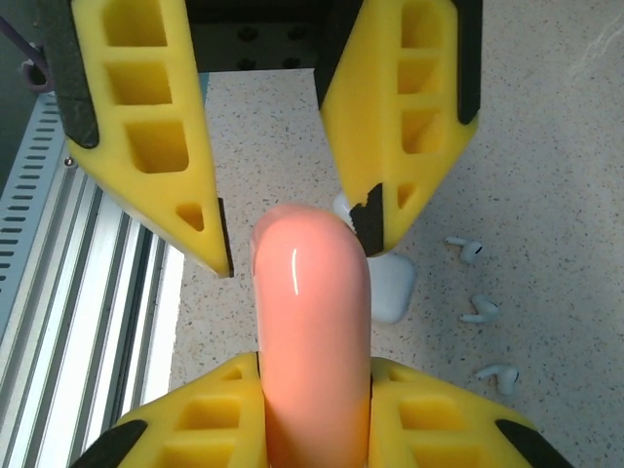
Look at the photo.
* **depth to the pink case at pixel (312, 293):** 6.3 centimetres
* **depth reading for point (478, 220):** 36.8 centimetres
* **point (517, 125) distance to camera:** 42.1 centimetres
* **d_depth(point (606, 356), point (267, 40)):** 20.1 centimetres
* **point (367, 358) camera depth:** 7.0 centimetres
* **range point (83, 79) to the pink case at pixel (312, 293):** 5.7 centimetres
